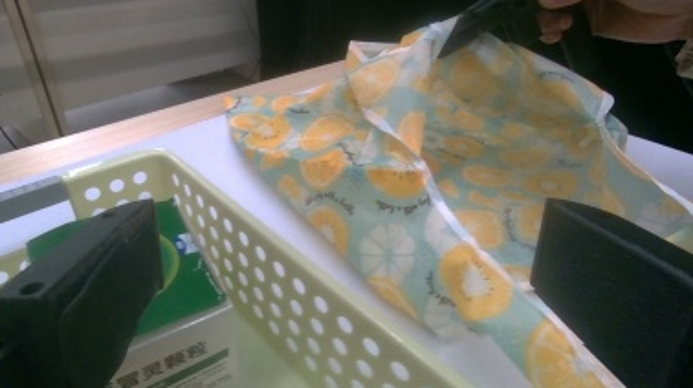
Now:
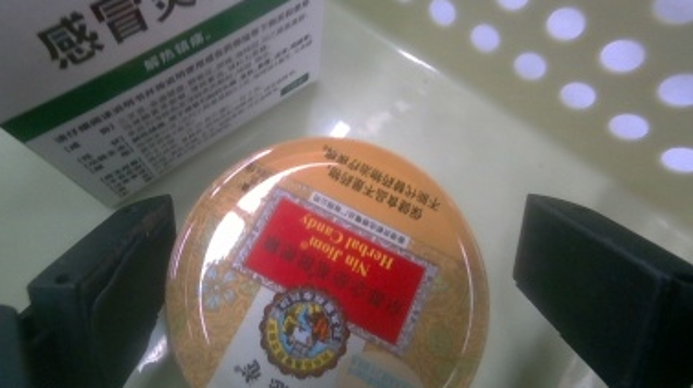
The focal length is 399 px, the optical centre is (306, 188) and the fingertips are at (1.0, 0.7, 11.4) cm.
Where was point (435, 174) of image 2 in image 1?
out of view
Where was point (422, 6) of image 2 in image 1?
[302, 357]
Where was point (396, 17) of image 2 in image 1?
[291, 357]
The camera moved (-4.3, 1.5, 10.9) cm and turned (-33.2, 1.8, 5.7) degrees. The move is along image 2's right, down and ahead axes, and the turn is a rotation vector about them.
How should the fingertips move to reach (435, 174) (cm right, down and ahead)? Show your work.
In image 1: out of view, so can't triangulate
Estimated depth ≈ 12.2 cm
Right of the camera = (x - centre x) · depth / focal length = (435 - 306) · 12.2 / 399 = 3.9 cm
Down from the camera = (y - centre y) · depth / focal length = (174 - 188) · 12.2 / 399 = -0.4 cm
Offset = (right, down, depth) - fingertips = (3.9, -0.4, 12.2) - (1.0, 0.7, 11.4) = (2.9, -1.1, 0.8) cm
Is that point where the fingertips would close? maybe
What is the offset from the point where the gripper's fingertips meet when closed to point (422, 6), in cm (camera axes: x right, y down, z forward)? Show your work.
In image 1: (302, 357)
Lens distortion: small
Corrected for the turn = (302, 357) rotated by (33.2, -1.8, -5.7) degrees = (294, 116)
Disparity in x = 294 - 422 = -128 px
Pixels from centre = 294 - 306 = -12 px
Depth = (focal length · move right - pixels from centre · move ahead) / disparity = (399 · (-4.3) - (-12) · 10.9) / (-128) = (-1715.7 - (-130.8)) / (-128) = -1584.9 / (-128) = 12.4 cm
Right of the camera = (x - centre x) · depth / focal length = (422 - 306) · 12.4 / 399 = 3.6 cm
Down from the camera = (y - centre y) · depth / focal length = (6 - 188) · 12.4 / 399 = -5.7 cm
Offset = (right, down, depth) - fingertips = (3.6, -5.7, 12.4) - (1.0, 0.7, 11.4) = (2.6, -6.4, 1.0) cm
Is that point where the fingertips would close? no
